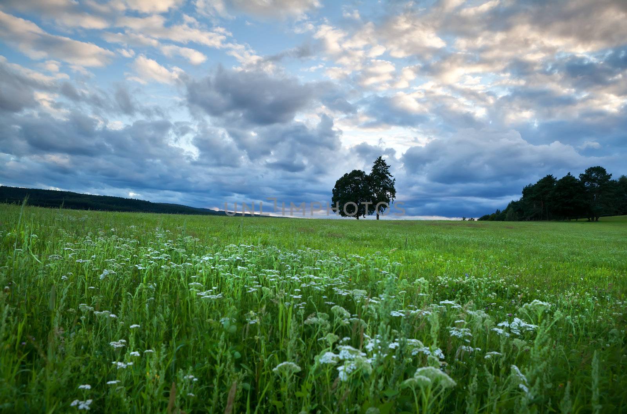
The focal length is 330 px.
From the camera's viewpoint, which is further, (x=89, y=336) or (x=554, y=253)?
(x=554, y=253)

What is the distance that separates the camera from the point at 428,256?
41.0 ft

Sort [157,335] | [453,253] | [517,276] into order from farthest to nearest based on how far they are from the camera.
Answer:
[453,253]
[517,276]
[157,335]

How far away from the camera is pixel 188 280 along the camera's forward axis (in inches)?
230

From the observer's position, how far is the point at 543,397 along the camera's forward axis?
7.55 feet

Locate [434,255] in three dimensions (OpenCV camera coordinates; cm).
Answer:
(466, 188, 1273)

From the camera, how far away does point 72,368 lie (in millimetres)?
2896

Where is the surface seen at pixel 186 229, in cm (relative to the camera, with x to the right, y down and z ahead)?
(-615, 108, 1599)

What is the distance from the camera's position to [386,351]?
2.07m

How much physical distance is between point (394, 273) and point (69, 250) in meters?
7.25

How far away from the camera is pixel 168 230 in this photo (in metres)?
12.5

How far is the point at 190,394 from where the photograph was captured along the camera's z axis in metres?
2.31

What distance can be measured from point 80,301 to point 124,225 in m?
11.1

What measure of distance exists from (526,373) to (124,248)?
7650mm

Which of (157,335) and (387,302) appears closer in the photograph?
(387,302)

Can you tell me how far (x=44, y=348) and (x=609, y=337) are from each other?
7.08 meters

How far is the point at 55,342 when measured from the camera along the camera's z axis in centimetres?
269

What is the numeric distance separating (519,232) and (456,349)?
37512mm

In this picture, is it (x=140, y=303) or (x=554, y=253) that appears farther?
(x=554, y=253)

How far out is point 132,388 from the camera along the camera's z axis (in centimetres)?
279

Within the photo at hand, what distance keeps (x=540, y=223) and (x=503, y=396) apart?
7589cm

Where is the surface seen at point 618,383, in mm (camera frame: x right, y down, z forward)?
(2711, 1569, 2924)

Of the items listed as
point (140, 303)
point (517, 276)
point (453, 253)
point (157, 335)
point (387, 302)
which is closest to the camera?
point (387, 302)
